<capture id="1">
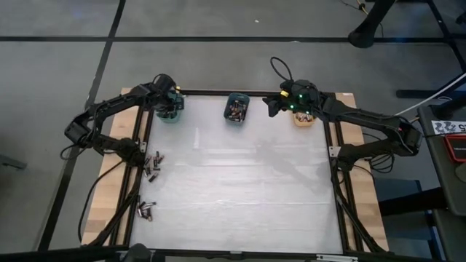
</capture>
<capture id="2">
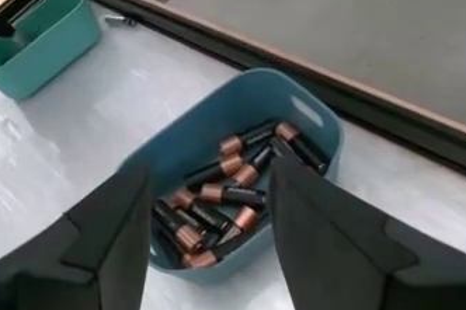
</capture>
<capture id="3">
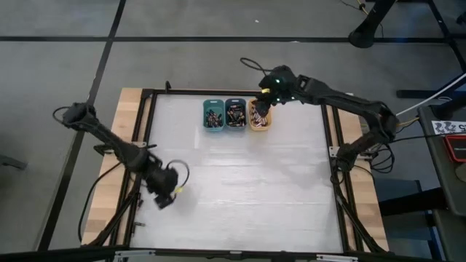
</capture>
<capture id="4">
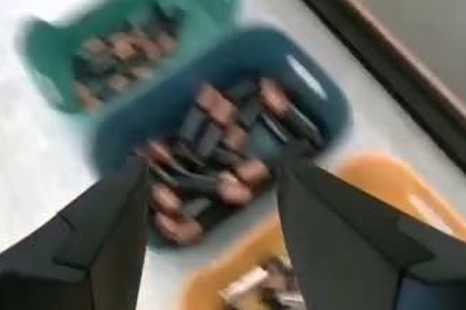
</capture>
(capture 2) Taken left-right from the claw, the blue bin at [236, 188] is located 4 cm right.
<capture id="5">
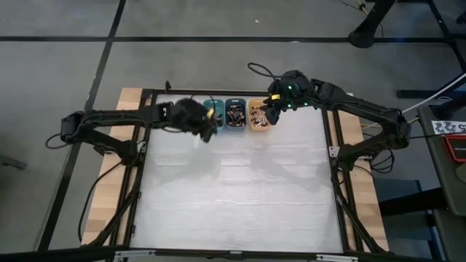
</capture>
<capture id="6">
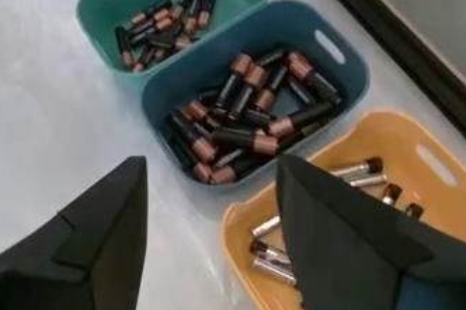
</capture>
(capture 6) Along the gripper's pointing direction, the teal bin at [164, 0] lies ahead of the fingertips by 34 cm.
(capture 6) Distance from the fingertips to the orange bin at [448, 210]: 26 cm.
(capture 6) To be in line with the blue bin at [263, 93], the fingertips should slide 6 cm right.
